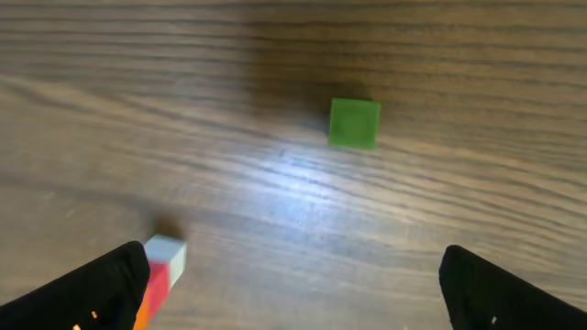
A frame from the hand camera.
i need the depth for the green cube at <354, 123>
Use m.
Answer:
0.167m
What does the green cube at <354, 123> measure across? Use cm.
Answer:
2.7cm
